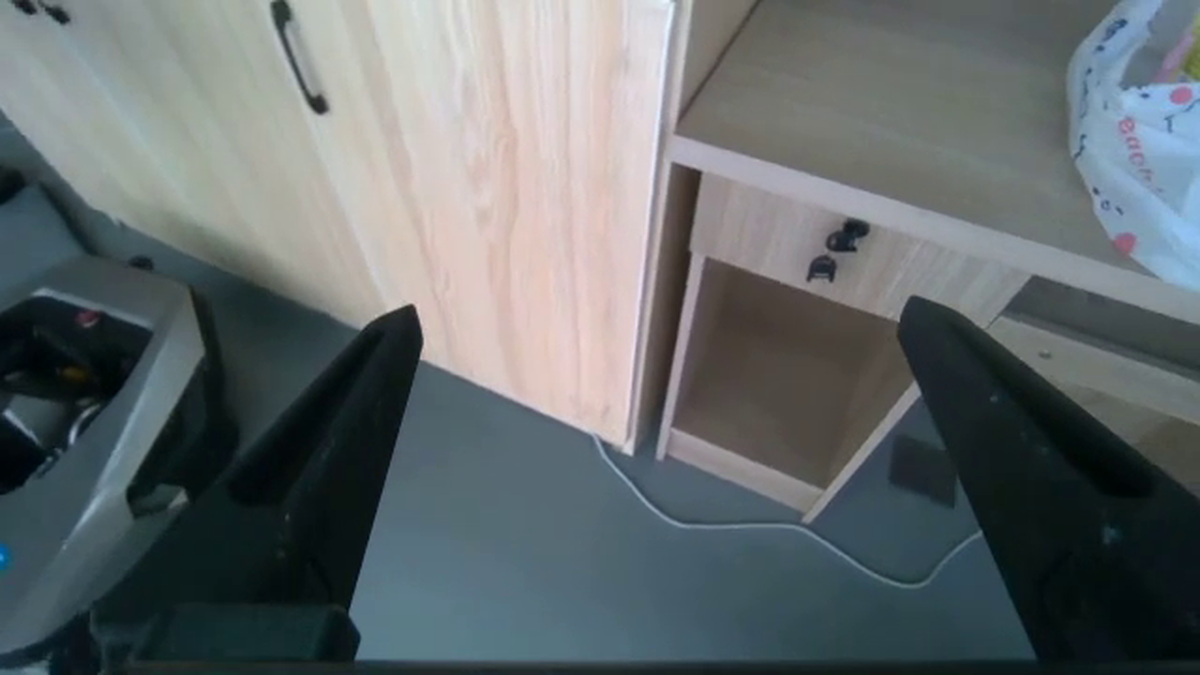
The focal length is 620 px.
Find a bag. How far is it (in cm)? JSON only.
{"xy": [1127, 92], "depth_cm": 44.2}
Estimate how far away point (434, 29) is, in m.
0.560
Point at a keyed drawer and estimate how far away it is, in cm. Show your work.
Pixel: (764, 233)
Endpoints: (696, 213), (1000, 309)
Span in the image = √((1000 - 696)² + (309 - 213)²) = 319 px
Real span ≈ 28.5 cm
Distance = focal length × real span / span in the image = 620 × 28.5 / 319 = 55.4 cm
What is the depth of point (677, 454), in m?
1.067
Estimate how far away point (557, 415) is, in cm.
102.6
